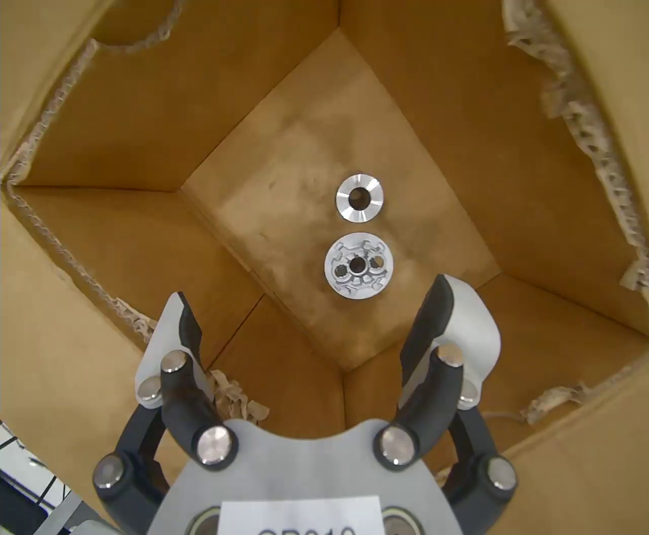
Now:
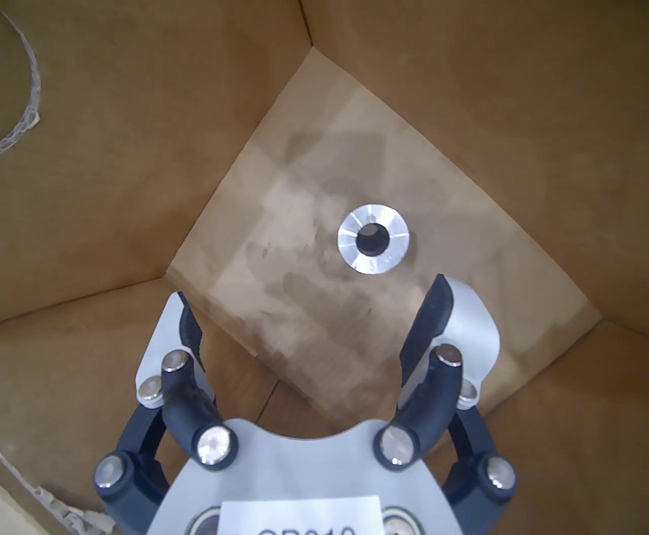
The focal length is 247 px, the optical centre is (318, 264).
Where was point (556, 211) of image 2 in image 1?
[477, 186]
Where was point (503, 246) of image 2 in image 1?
[444, 211]
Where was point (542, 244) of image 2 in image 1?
[469, 214]
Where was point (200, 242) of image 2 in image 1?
[215, 169]
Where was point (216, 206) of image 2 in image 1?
[235, 141]
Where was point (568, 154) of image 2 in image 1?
[484, 147]
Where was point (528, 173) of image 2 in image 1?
[465, 157]
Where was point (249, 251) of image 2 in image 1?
[258, 183]
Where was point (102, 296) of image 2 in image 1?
[134, 195]
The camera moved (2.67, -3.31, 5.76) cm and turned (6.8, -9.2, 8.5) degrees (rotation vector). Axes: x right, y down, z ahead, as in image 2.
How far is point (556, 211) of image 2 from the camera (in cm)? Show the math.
Same point in image 1: (477, 186)
Lens distortion: too large to triangulate
Depth ≈ 11.2 cm
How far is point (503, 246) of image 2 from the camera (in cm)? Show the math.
Same point in image 1: (444, 211)
Lens distortion: small
Corrected for the turn = (444, 211) rotated by (-6.8, 9.2, -8.5) degrees = (487, 215)
Disparity in y = 215 - 246 = -31 px
Pixels from centre = 215 - 264 = -49 px
Depth = (focal length * move down - pixels from centre * move ahead) / disparity = (247 * (-3.31) - (-49) * 5.76) / (-31) = (-817.57 - (-282.24)) / (-31) = -535.33 / (-31) = 17.3 cm
